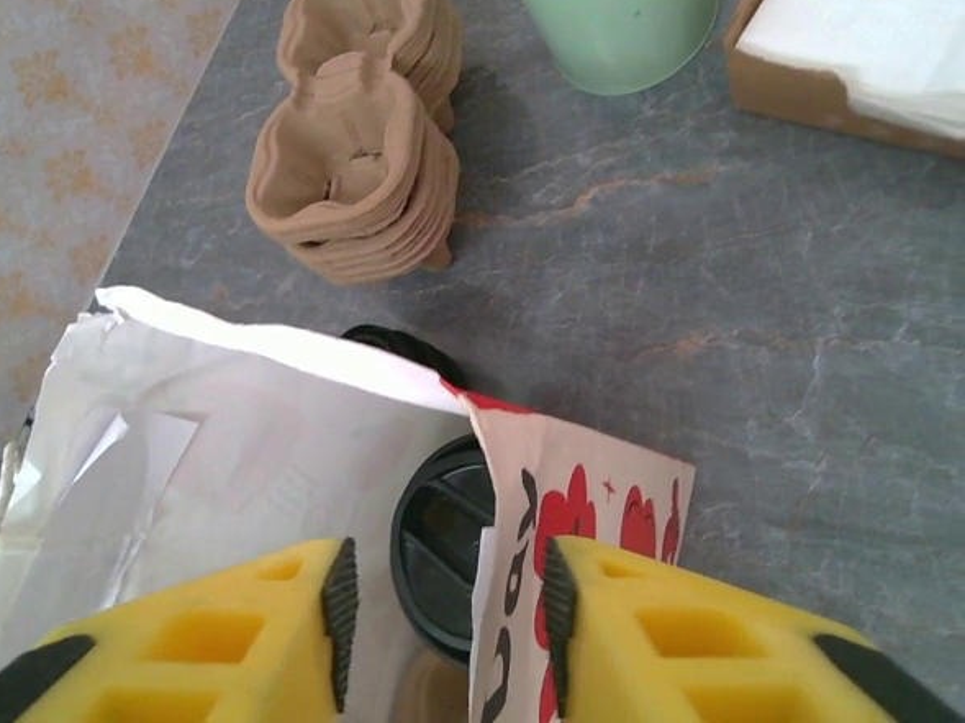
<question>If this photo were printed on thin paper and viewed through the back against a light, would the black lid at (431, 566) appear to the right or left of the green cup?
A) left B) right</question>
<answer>B</answer>
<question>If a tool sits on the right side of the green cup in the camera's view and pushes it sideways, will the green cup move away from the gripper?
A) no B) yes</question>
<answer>A</answer>
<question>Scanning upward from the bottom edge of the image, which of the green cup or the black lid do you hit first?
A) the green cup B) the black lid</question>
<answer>B</answer>
